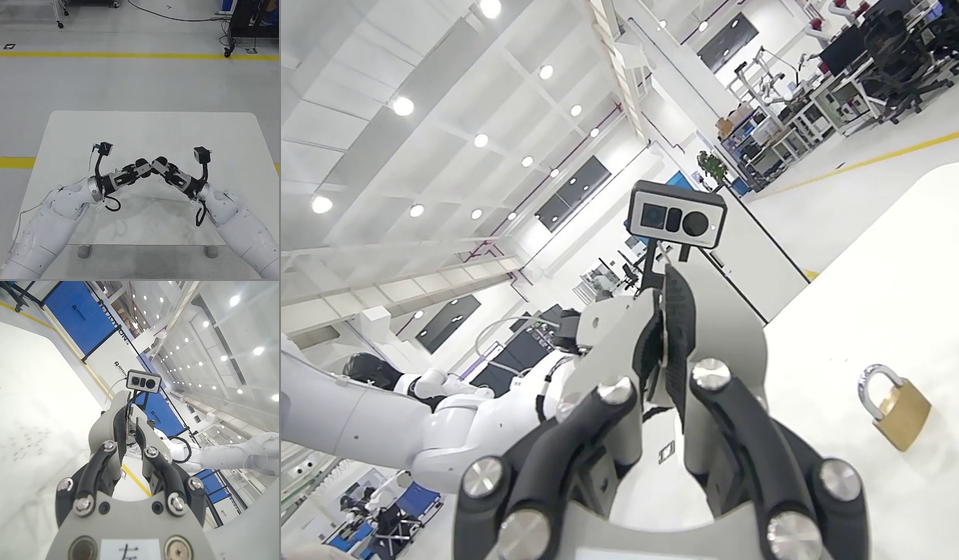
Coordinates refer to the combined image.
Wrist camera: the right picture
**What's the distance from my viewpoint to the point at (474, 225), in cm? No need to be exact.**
Approximately 606 centimeters.

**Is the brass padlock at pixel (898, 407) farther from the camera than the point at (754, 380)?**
Yes.

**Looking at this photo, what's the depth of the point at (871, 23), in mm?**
Approximately 3516 millimeters.

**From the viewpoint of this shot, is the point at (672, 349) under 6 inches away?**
Yes.

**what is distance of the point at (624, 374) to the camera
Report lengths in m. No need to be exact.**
Approximately 0.09 meters.

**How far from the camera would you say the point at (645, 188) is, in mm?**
Approximately 251 millimeters.

